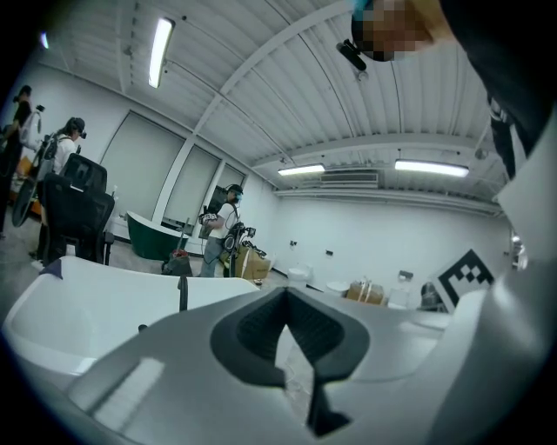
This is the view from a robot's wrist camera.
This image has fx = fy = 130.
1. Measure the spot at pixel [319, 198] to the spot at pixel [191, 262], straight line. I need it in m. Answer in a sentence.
In the real scene, the spot at pixel [319, 198] and the spot at pixel [191, 262] are separated by 3.50 m, point to point.
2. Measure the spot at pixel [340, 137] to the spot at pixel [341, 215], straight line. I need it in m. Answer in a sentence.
In the real scene, the spot at pixel [340, 137] and the spot at pixel [341, 215] are separated by 1.81 m, point to point.
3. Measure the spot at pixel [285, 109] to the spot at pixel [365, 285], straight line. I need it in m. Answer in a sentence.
In the real scene, the spot at pixel [285, 109] and the spot at pixel [365, 285] are separated by 2.94 m, point to point.
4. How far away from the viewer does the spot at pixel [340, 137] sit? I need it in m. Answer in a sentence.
From the viewpoint of this photo, the spot at pixel [340, 137] is 1.76 m away.
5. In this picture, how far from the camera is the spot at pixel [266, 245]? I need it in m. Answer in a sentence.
The distance from the camera to the spot at pixel [266, 245] is 4.20 m.
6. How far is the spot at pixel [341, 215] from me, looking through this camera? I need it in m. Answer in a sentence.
Seen from the camera, the spot at pixel [341, 215] lies at a depth of 3.04 m.
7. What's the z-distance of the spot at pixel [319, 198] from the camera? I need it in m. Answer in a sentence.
From where the picture was taken, the spot at pixel [319, 198] is about 3.53 m away.
